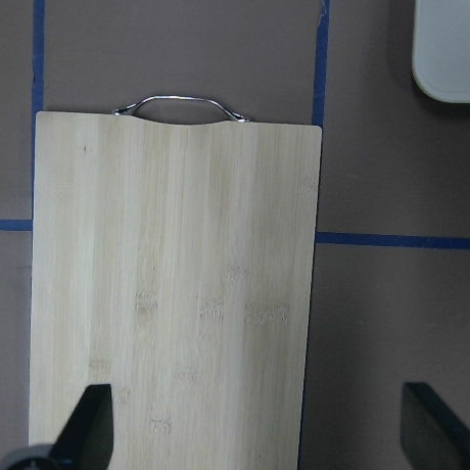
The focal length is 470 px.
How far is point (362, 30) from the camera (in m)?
0.396
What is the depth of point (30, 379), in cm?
42.3
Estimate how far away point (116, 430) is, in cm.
42.4
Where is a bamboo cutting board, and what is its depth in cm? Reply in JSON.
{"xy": [174, 229], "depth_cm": 40.7}
